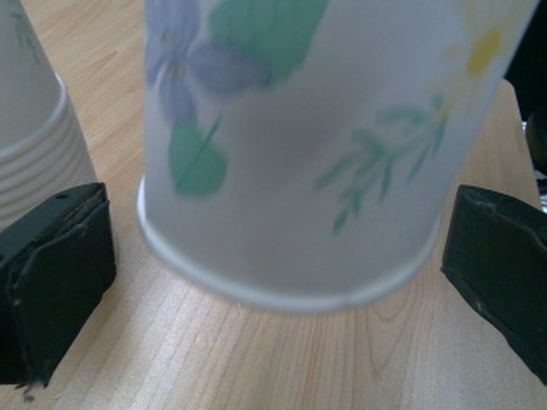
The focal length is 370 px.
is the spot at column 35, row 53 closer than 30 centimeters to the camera Yes.
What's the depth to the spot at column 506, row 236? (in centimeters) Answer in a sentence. From the lens, the spot at column 506, row 236 is about 7.2 centimeters away.
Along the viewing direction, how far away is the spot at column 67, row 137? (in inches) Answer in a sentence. From the lens, the spot at column 67, row 137 is about 5.3 inches away.
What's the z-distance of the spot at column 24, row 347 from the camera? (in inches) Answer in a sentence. Seen from the camera, the spot at column 24, row 347 lies at a depth of 2.4 inches.
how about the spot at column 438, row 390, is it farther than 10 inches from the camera No.
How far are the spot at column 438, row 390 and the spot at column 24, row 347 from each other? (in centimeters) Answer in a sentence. The straight-line distance between the spot at column 438, row 390 and the spot at column 24, row 347 is 18.0 centimeters.
